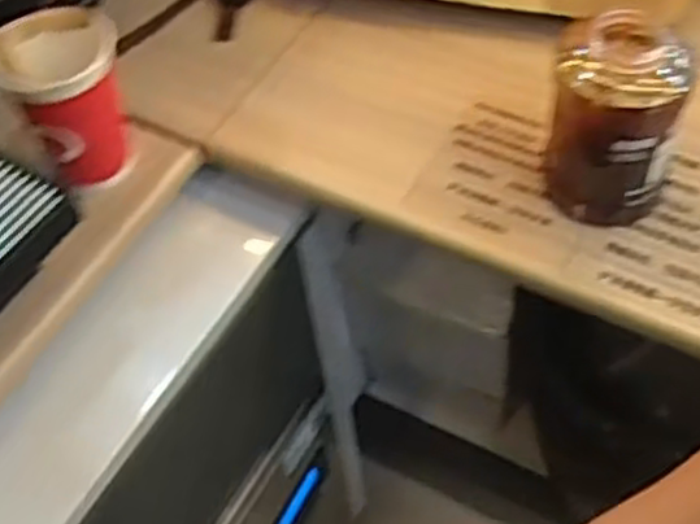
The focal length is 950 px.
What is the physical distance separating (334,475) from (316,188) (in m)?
0.516

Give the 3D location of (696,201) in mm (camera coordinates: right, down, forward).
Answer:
(274, -48, 730)

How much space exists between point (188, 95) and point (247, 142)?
76mm

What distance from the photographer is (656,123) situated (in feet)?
2.088

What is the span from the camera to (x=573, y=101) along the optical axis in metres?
0.638

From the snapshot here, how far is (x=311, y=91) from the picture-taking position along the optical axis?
84.1cm

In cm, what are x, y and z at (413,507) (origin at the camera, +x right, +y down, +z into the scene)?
(10.4, 38.2, 154.5)

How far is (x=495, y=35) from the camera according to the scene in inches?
32.64

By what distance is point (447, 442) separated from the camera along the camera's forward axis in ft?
4.601

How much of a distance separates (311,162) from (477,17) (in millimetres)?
205

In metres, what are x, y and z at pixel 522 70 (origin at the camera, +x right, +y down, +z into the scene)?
(0.152, -0.168, 0.808)

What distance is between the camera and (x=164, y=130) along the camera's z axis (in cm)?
82.3

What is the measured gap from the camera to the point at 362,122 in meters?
0.811

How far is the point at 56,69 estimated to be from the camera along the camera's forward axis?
2.367ft

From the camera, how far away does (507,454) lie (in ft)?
4.531
